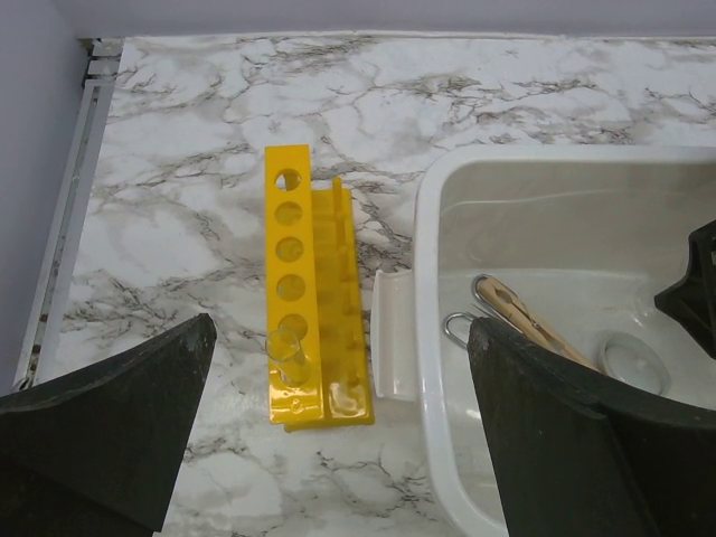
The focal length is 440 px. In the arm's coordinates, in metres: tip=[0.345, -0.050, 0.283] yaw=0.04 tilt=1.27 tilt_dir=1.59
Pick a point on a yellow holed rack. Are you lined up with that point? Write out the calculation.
Yellow holed rack: at (319, 380)
Where the gripper would land, going straight down: (343, 407)
Error right in the image ≈ -0.017 m
Error up in the image ≈ 0.011 m
Image right, in the arm's axes = (cos(yaw), sin(yaw)) = (cos(0.04), sin(0.04)) = (0.999, 0.040)
Image up, in the arm's axes = (-sin(yaw), cos(yaw)) = (-0.040, 0.999)
Move = error right × image right + error up × image up = -0.017 × (0.999, 0.040) + 0.011 × (-0.040, 0.999) = (-0.017, 0.010) m
New position = tip + move = (0.345, -0.050) + (-0.017, 0.010) = (0.328, -0.040) m
Distance to move = √((-0.017)² + 0.010²) = 0.01972 m
Lined up (within 0.02 m)? 0.01972 < 0.02, so yes
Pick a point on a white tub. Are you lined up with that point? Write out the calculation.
White tub: at (583, 228)
Where the gripper would land, going straight down: (343, 407)
Error right in the image ≈ 0.198 m
Error up in the image ≈ 0.133 m
Image right, in the arm's axes = (cos(yaw), sin(yaw)) = (cos(0.04), sin(0.04)) = (0.999, 0.040)
Image up, in the arm's axes = (-sin(yaw), cos(yaw)) = (-0.040, 0.999)
Move = error right × image right + error up × image up = 0.198 × (0.999, 0.040) + 0.133 × (-0.040, 0.999) = (0.192, 0.141) m
New position = tip + move = (0.345, -0.050) + (0.192, 0.141) = (0.537, 0.091) m
Distance to move = √(0.192² + 0.141²) = 0.238 m
Lined up (within 0.02 m)? 0.238 ≥ 0.02, so no
